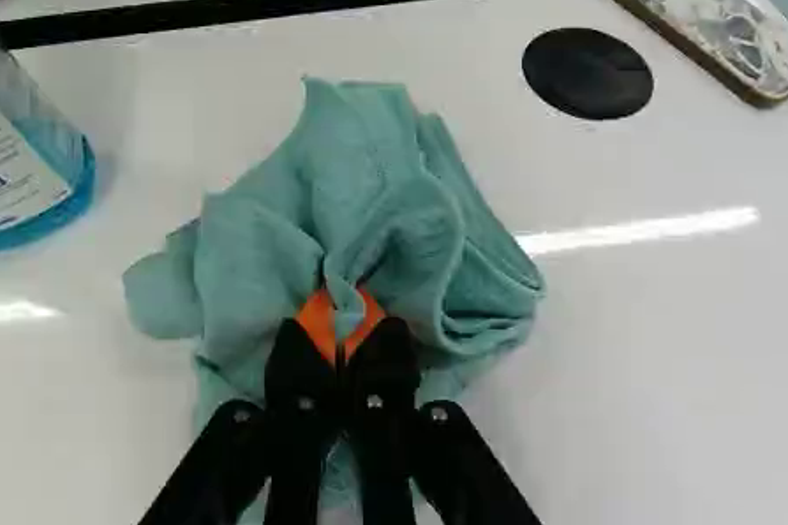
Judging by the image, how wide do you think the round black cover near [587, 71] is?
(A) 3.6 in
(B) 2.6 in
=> A
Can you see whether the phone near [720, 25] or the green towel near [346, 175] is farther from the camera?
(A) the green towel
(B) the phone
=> B
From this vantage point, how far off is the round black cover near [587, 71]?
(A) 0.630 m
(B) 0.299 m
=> B
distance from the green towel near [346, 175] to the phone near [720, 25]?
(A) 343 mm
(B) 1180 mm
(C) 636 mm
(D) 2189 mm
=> A
